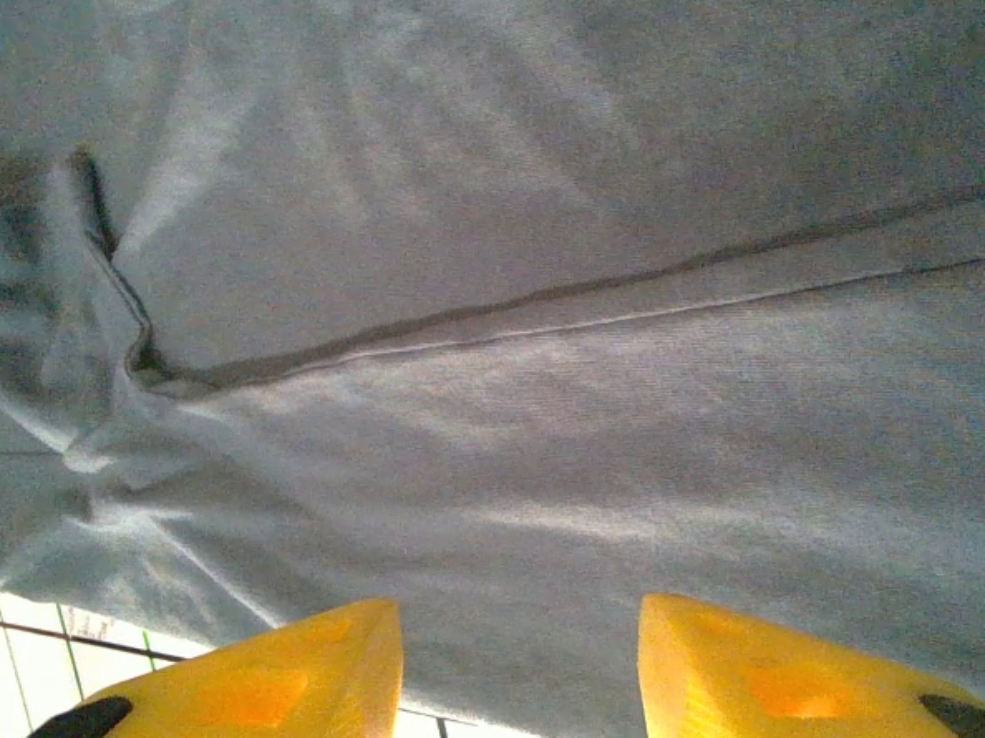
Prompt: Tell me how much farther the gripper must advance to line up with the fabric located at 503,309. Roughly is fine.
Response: 11cm

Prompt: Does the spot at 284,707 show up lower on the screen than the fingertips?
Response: Yes

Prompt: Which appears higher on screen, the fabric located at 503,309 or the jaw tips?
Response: The fabric located at 503,309

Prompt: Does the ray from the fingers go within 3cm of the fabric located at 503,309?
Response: Yes

